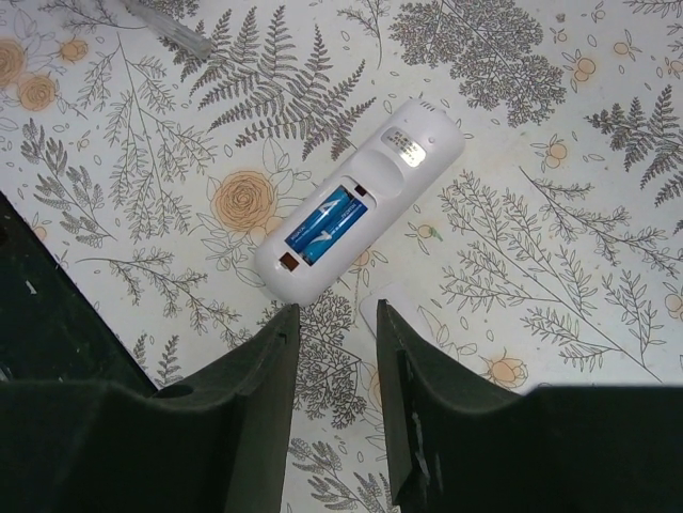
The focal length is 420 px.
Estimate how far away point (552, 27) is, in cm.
26.4
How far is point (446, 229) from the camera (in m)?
0.247
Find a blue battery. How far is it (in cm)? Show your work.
Location: (337, 200)
Endpoints: (291, 247), (347, 192)
Size in pixels = √((347 - 291)² + (247 - 192)²) = 78 px
Real size ≈ 4.4 cm
Distance from the camera = focal length · real size / size in pixels = 420 · 4.4 / 78 = 23.7 cm
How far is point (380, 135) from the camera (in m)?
0.241
